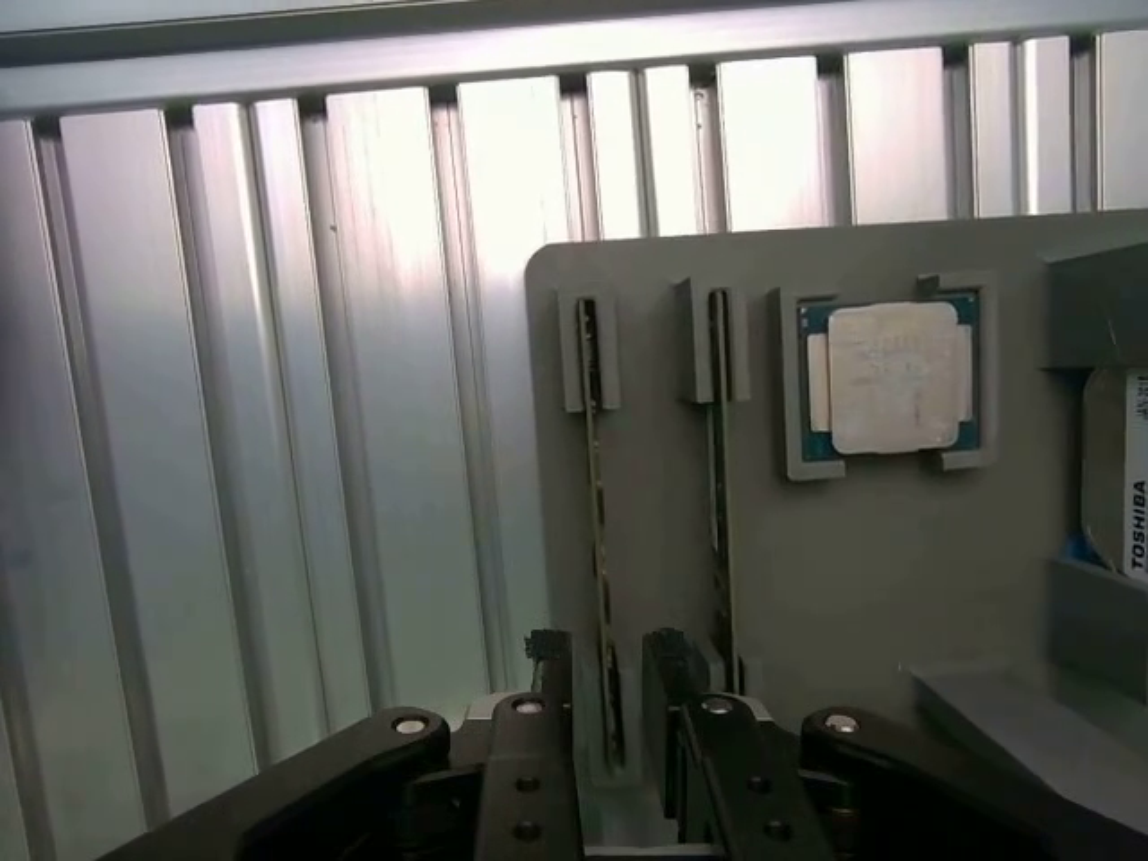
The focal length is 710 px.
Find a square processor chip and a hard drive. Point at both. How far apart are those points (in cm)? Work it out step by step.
Square processor chip: pixel (888, 377), depth ≈ 20.5 cm
Hard drive: pixel (1123, 483), depth ≈ 20.0 cm
Gap across the image ≈ 7.3 cm
Depth gap = 20.5 - 20.0 = 0.5 cm
Distance = sqrt(gap across the image^2 + depth gap^2) = sqrt(7.3^2 + 0.5^2) = 7.3 cm
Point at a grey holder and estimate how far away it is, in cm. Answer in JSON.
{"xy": [897, 591], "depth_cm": 22.4}
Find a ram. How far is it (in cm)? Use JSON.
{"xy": [594, 483], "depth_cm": 20.1}
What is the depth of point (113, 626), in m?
0.226
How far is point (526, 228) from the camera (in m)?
0.219
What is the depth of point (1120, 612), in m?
0.199
